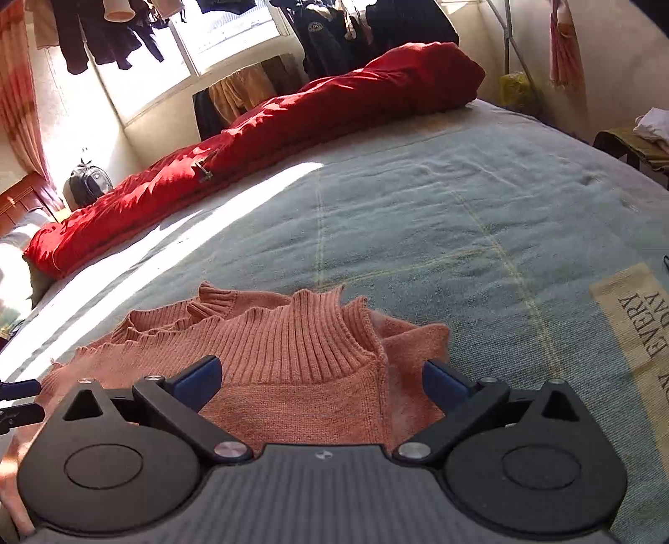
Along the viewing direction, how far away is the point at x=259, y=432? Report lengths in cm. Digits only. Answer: 15.2
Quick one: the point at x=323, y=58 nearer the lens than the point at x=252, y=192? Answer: no
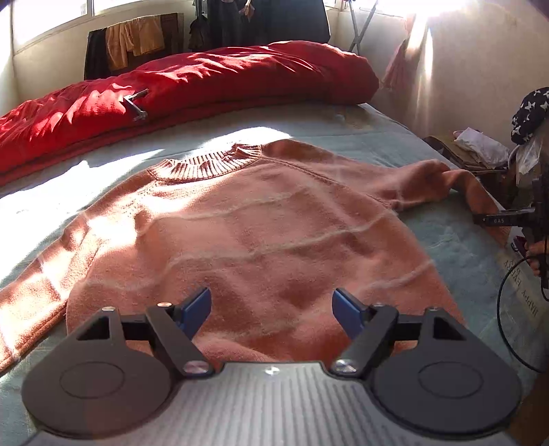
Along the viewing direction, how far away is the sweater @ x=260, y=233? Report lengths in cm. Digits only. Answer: 30.2
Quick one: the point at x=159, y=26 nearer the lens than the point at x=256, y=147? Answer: no
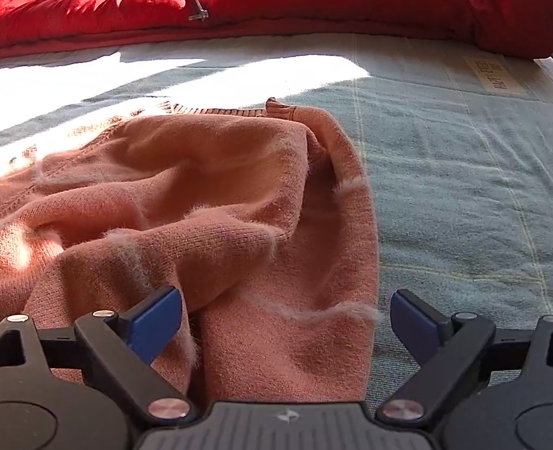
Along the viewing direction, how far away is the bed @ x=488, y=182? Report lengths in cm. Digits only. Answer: 36.6
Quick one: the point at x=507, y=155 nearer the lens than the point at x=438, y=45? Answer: yes
